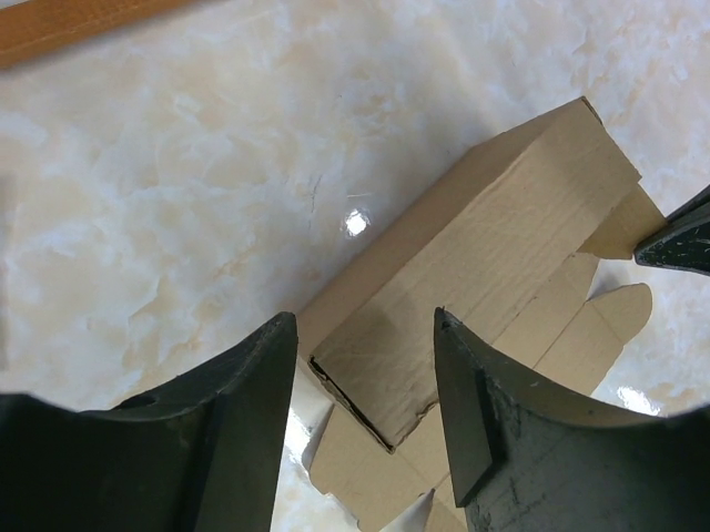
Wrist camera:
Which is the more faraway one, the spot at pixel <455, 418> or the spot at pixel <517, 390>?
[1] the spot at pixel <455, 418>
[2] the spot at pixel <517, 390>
[1] the spot at pixel <455, 418>

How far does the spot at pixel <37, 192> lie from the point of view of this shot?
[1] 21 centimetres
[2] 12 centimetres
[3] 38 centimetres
[1] 21 centimetres

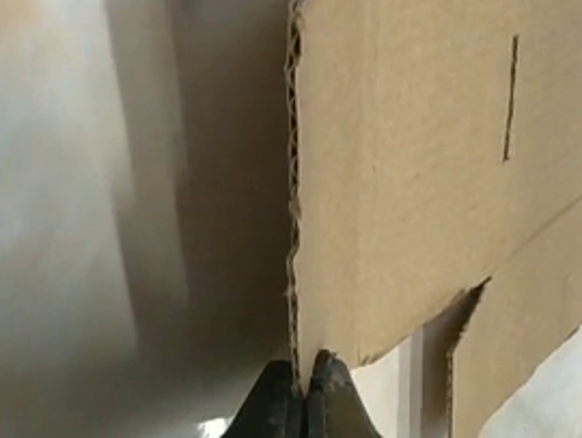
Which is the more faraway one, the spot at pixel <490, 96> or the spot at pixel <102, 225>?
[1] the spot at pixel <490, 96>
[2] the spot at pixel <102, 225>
[1] the spot at pixel <490, 96>

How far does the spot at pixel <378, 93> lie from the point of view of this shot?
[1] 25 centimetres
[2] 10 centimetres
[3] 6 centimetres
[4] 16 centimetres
[4] 16 centimetres

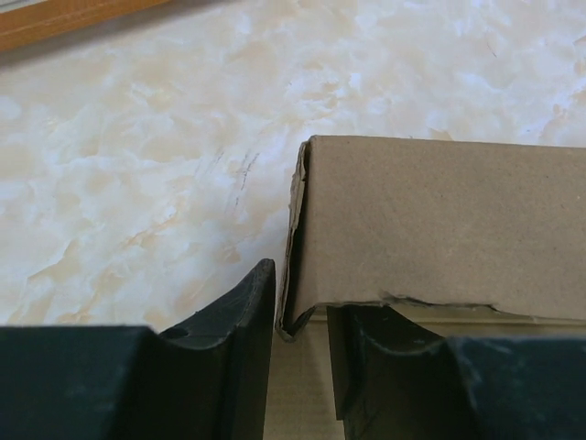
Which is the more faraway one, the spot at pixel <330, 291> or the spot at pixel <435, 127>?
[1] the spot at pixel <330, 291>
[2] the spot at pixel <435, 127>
[2] the spot at pixel <435, 127>

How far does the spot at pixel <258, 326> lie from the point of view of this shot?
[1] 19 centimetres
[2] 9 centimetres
[2] 9 centimetres

